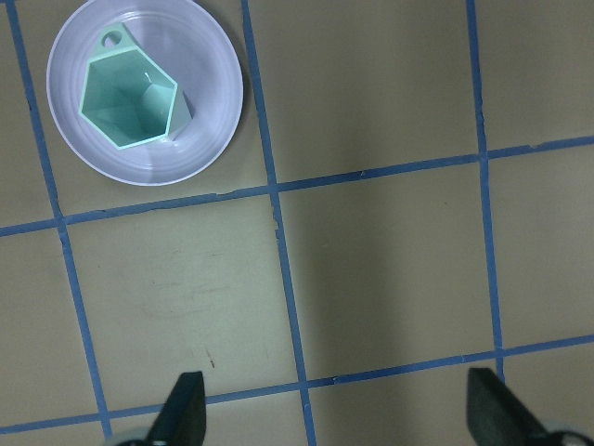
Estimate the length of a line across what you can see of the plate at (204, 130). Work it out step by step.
Real span: about 20.2 cm
Edges: (47, 92), (242, 92)
Apparent span = 242 - 47 = 195 px
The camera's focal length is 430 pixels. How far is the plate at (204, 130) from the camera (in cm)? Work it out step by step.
Distance = focal length * real span / apparent span = 430 * 20.2 / 195 = 44.5 cm
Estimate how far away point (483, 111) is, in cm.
48.6
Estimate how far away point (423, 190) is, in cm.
49.6
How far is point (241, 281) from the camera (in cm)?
50.3
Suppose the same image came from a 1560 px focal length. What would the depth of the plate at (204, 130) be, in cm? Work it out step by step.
Distance = focal length * real span / apparent span = 1560 * 20.2 / 195 = 161.6 cm
